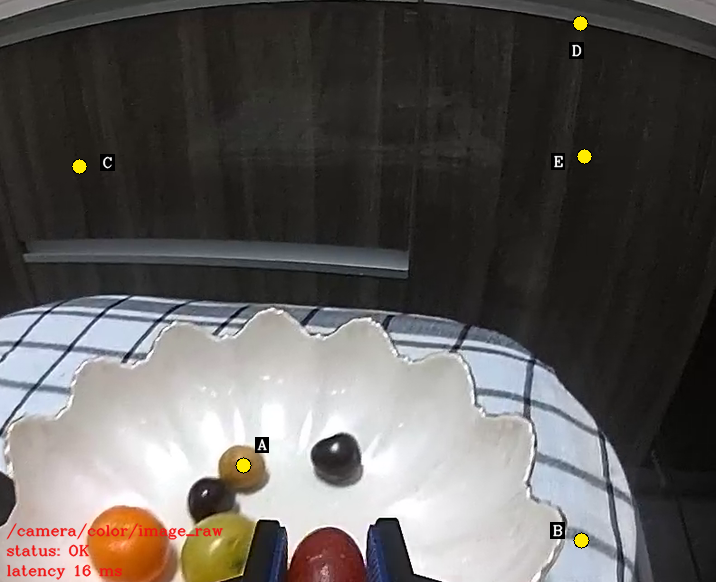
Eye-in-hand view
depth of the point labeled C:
68.4 cm
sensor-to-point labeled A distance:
29.6 cm
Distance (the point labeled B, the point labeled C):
72.2 cm
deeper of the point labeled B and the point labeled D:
the point labeled D
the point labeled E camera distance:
60.4 cm
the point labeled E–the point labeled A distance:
52.0 cm
